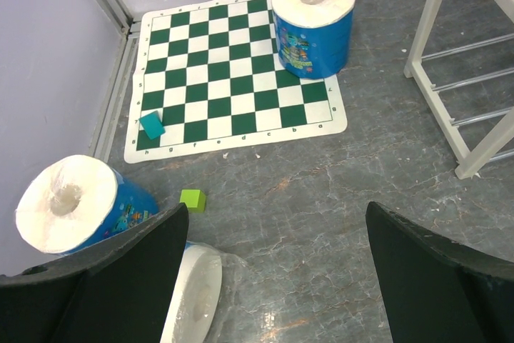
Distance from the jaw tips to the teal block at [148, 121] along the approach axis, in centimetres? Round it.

About 27 centimetres, forward only.

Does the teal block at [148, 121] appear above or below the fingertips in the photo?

In the photo, the teal block at [148, 121] is above the fingertips.

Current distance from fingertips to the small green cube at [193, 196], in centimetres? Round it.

I estimate 27 centimetres.

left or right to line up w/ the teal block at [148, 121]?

Left, that's it.

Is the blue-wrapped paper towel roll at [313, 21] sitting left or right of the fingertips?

Hmm, right.

